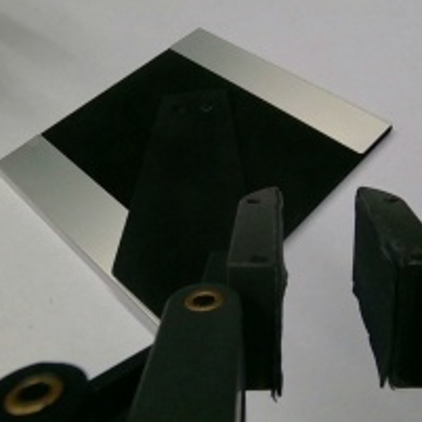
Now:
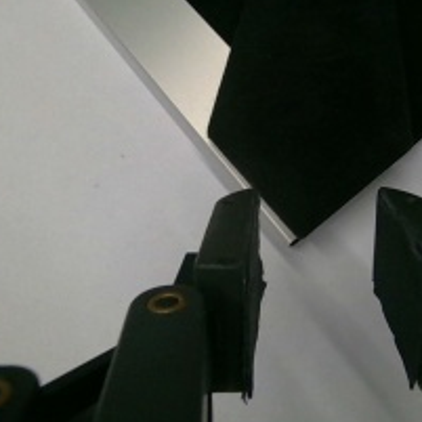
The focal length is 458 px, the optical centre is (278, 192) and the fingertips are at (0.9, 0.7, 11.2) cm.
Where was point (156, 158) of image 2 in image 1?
[76, 298]
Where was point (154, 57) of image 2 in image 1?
[74, 225]
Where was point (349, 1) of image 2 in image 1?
[211, 167]
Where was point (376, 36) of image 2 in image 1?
[231, 188]
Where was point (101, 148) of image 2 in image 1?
[34, 297]
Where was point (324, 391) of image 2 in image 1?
out of view
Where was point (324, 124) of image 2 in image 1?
[198, 253]
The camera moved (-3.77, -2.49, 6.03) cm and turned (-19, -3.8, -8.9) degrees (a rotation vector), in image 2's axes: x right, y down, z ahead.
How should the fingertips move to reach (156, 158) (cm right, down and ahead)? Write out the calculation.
Same point in image 1: (76, 298)
Lens distortion: small
Without the rotation = (76, 298) rotated by (19, 3.8, 8.9) degrees = (111, 115)
Parallax in x = 111 - 156 = -45 px
Pixels from centre = 111 - 278 = -167 px
Depth = (focal length · move right - pixels from centre · move ahead) / parallax = (458 · (-3.77) - (-167) · 6.03) / (-45) = (-1726.66 - (-1007.01)) / (-45) = -719.65 / (-45) = 16.0 cm
Right of the camera = (x - centre x) · depth / focal length = (156 - 278) · 16.0 / 458 = -4.3 cm
Down from the camera = (y - centre y) · depth / focal length = (158 - 192) · 16.0 / 458 = -1.2 cm
From the fingertips = (right, down, depth) - fingertips = (-4.3, -1.2, 16.0) - (0.9, 0.7, 11.2) = (-5.2, -1.9, 4.8) cm
If I closed now, would that point be between the fingertips? no
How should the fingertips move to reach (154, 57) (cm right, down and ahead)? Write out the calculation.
Same point in image 1: (74, 225)
Lens distortion: small
Without the rotation = (74, 225) rotated by (19, 3.8, 8.9) degrees = (111, 41)
Parallax in x = 111 - 154 = -43 px
Pixels from centre = 111 - 278 = -167 px
Depth = (focal length · move right - pixels from centre · move ahead) / parallax = (458 · (-3.77) - (-167) · 6.03) / (-43) = (-1726.66 - (-1007.01)) / (-43) = -719.65 / (-43) = 16.7 cm
Right of the camera = (x - centre x) · depth / focal length = (154 - 278) · 16.7 / 458 = -4.5 cm
Down from the camera = (y - centre y) · depth / focal length = (57 - 192) · 16.7 / 458 = -4.9 cm
From the fingertips = (right, down, depth) - fingertips = (-4.5, -4.9, 16.7) - (0.9, 0.7, 11.2) = (-5.4, -5.6, 5.5) cm
If I closed now, would that point be between the fingertips? no
